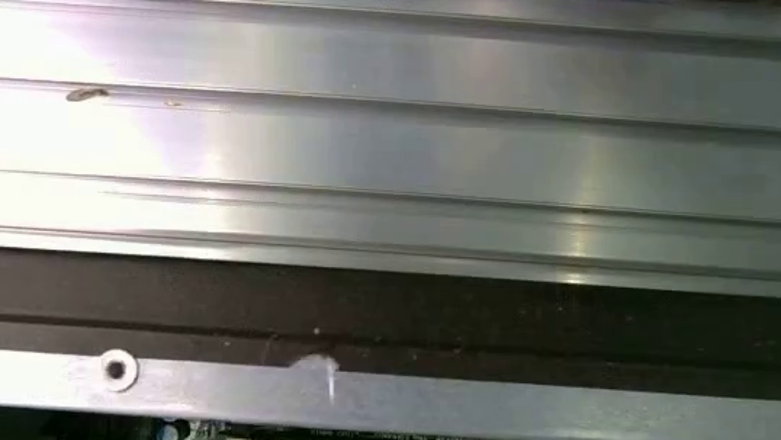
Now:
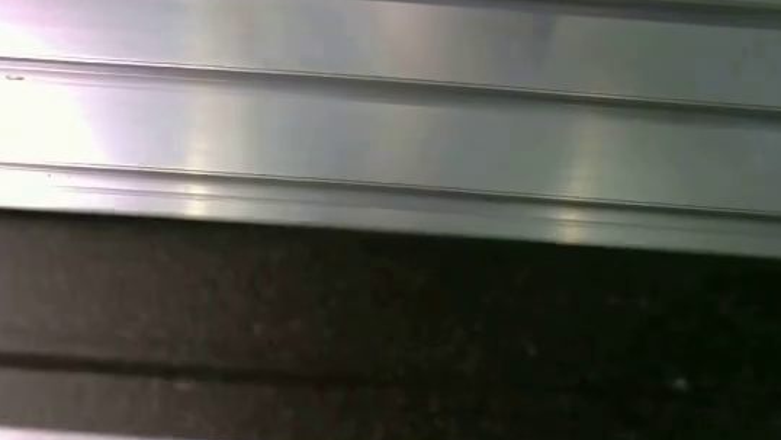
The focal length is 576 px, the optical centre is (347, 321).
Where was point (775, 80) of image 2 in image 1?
out of view
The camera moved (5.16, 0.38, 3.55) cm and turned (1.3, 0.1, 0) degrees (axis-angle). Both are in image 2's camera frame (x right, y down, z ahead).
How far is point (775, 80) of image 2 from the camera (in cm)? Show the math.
Same point in image 1: out of view, so can't triangulate
Estimated depth ≈ 21.0 cm
